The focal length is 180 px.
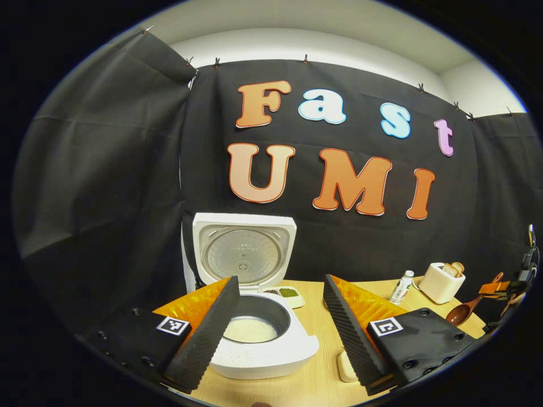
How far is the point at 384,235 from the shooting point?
0.800 meters

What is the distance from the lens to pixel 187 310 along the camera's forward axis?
8.6cm

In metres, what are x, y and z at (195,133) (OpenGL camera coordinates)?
(-0.421, 0.439, -0.870)

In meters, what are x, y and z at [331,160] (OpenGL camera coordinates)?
(0.275, 0.230, -0.789)

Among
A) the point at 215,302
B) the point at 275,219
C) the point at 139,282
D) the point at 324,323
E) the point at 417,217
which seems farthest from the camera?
the point at 417,217

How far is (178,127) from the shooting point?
0.826 m

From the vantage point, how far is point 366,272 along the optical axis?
0.838 meters

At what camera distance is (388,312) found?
71mm

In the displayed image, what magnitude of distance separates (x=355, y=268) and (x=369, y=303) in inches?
35.95

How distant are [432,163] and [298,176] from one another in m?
0.795

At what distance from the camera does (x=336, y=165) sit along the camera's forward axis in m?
0.788

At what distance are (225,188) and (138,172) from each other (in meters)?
0.453

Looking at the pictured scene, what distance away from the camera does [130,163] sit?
54.8 cm

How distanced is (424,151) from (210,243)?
1115 millimetres

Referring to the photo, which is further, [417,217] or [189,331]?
[417,217]

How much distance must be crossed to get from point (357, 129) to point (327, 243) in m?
0.671

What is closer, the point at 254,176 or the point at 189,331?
the point at 189,331

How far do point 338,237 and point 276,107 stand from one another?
81.0 centimetres

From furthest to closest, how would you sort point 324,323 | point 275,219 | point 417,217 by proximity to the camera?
point 417,217
point 324,323
point 275,219

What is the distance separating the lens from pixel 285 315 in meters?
0.384

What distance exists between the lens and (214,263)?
420 mm

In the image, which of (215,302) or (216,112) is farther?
(216,112)

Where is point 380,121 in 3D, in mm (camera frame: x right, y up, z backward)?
(559, 488, -724)
